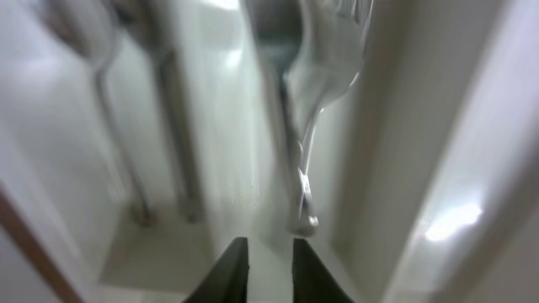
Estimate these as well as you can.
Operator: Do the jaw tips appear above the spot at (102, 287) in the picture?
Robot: yes
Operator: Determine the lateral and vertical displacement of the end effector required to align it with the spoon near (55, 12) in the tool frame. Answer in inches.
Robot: left by 4.3 inches and up by 3.1 inches
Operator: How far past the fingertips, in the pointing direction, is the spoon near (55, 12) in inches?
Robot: 3.2 inches
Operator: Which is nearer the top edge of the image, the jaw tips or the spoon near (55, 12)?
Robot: the spoon near (55, 12)
